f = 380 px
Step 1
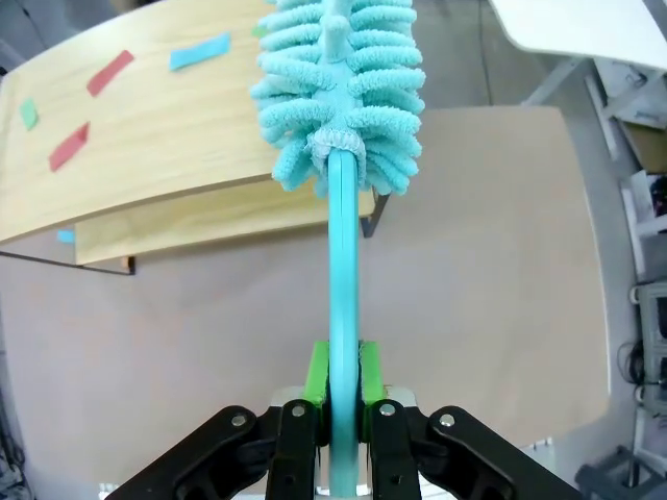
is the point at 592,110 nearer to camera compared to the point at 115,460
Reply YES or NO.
NO
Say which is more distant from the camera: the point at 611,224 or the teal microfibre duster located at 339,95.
the point at 611,224
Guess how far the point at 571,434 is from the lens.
136.8 centimetres
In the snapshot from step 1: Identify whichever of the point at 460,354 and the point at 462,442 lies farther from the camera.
the point at 460,354
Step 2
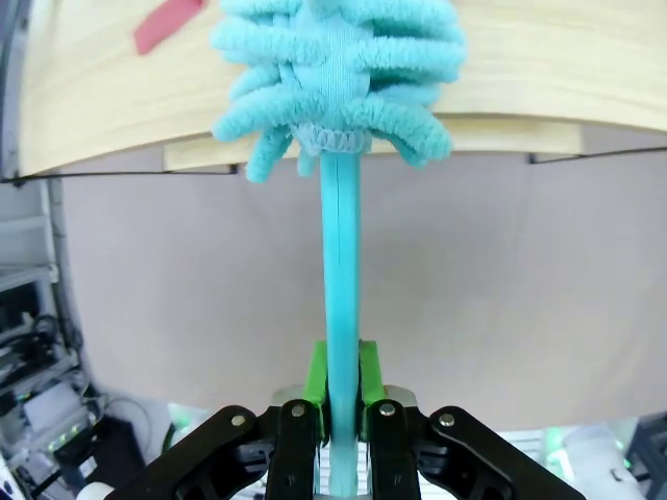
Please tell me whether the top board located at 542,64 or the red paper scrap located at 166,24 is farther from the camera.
the red paper scrap
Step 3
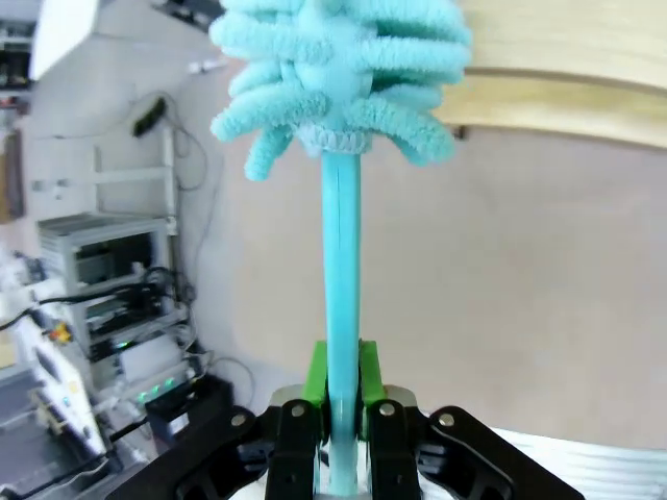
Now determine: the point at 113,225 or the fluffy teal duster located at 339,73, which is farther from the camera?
the point at 113,225
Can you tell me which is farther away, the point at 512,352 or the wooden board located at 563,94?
the point at 512,352
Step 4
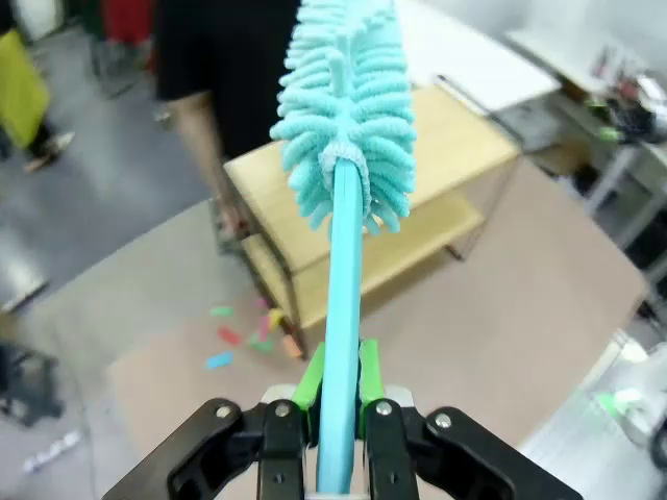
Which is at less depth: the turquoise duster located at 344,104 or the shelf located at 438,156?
the turquoise duster
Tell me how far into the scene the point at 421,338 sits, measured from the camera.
72.7 centimetres
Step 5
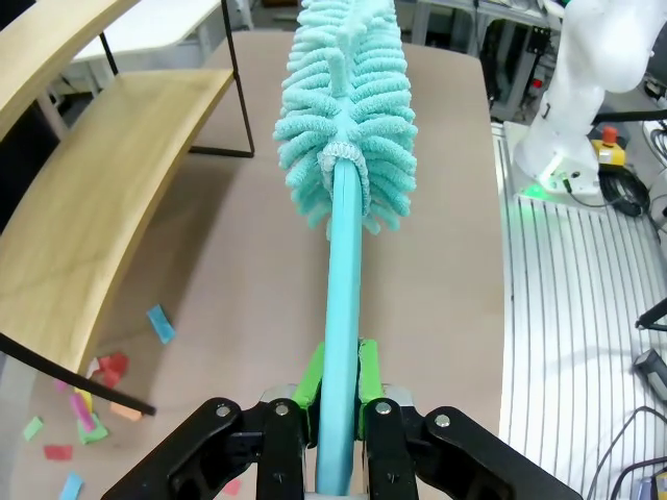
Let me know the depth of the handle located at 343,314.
11.9 centimetres
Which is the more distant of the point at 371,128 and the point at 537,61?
the point at 537,61
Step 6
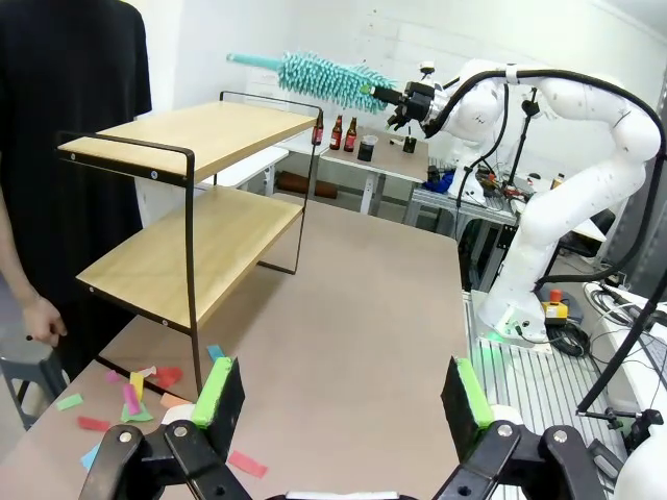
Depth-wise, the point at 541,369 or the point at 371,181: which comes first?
the point at 541,369
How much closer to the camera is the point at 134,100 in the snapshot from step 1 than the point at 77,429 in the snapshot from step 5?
10.4 centimetres
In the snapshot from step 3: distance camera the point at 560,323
41.8 centimetres
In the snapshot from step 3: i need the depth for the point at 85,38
81.9 centimetres
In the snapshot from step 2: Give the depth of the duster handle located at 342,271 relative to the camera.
11.5 centimetres
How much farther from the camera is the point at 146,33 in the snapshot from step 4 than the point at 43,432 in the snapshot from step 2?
26.5 centimetres
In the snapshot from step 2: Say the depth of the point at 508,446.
8.7 centimetres
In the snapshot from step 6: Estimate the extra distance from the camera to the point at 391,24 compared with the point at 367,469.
256.2 centimetres
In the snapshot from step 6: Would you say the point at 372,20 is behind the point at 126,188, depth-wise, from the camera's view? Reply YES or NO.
YES
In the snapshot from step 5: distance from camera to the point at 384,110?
14.1 centimetres
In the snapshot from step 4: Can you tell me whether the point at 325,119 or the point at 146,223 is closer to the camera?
the point at 325,119
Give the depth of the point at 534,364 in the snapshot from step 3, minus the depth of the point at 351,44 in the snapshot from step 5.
28.8 centimetres
